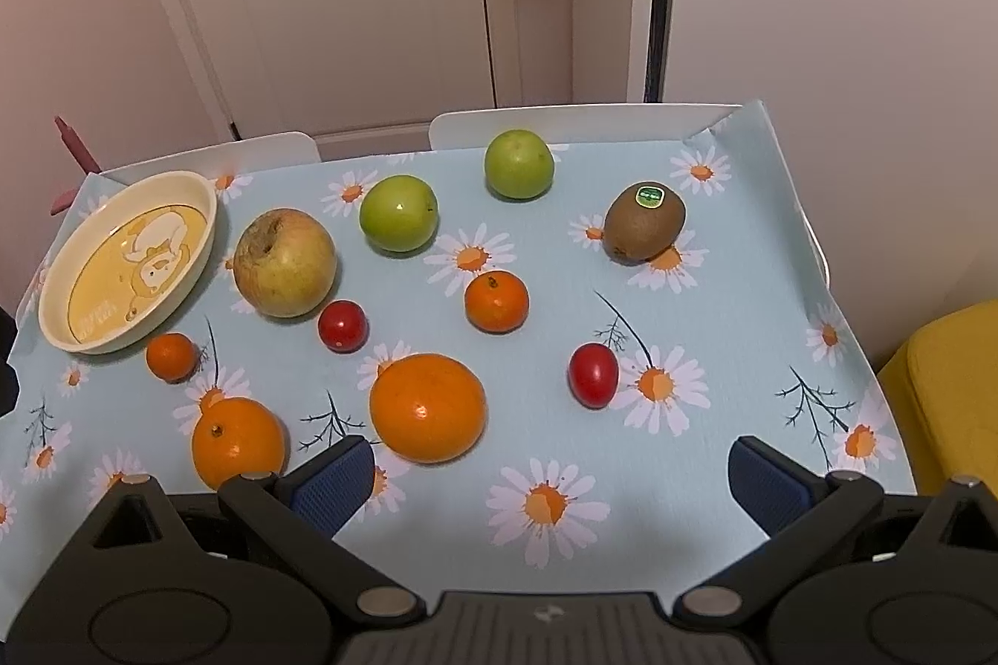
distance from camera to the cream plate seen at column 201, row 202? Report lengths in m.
0.417 metres
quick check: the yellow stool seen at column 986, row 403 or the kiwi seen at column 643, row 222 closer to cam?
the kiwi
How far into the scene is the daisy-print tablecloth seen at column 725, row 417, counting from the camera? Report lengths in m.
0.308 metres
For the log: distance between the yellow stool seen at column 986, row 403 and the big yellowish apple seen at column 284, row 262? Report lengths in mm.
891 millimetres
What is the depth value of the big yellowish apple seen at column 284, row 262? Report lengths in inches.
12.5 inches
